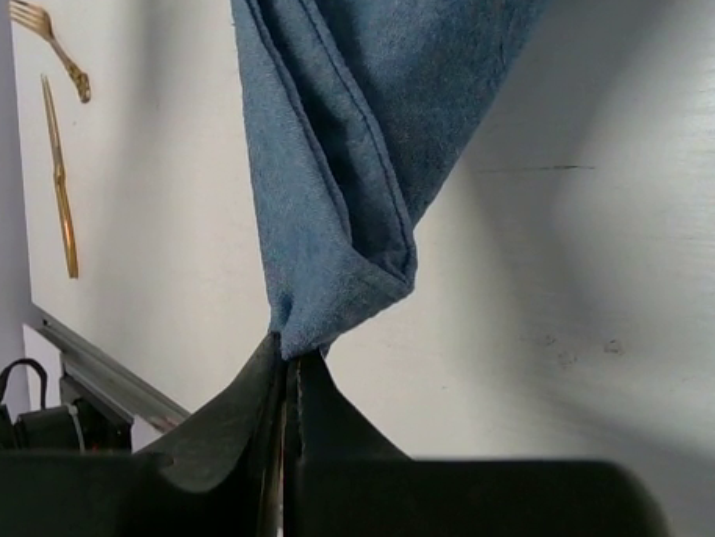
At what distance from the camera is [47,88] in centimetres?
60.9

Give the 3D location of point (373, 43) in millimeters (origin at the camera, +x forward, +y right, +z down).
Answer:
(127, 3, -46)

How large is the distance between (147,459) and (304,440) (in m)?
0.047

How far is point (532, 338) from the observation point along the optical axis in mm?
191

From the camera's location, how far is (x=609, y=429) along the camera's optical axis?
174 mm

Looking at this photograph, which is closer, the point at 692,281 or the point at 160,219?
the point at 692,281

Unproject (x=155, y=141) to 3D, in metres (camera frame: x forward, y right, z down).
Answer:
(0.404, -0.135, -0.085)

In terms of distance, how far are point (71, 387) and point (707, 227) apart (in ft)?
2.090

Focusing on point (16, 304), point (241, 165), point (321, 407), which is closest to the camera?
point (321, 407)

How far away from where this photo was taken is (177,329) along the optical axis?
0.405 m

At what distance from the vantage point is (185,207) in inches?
14.87

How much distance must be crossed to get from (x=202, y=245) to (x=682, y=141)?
10.70 inches

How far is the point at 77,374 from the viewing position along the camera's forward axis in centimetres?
62.0

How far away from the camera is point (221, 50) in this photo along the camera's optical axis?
12.72 inches

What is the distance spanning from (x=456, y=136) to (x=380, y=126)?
0.018 meters

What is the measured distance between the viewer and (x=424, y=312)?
226mm

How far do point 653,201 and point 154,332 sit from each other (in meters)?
0.364

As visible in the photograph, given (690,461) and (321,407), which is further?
(690,461)

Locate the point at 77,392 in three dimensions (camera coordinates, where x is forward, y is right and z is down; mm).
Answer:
(611, -289, 127)

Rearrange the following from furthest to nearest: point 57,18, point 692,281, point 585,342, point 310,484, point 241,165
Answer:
1. point 57,18
2. point 241,165
3. point 585,342
4. point 692,281
5. point 310,484

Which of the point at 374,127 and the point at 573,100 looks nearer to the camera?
the point at 374,127

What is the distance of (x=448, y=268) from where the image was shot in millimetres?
215

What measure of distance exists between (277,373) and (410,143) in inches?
2.13
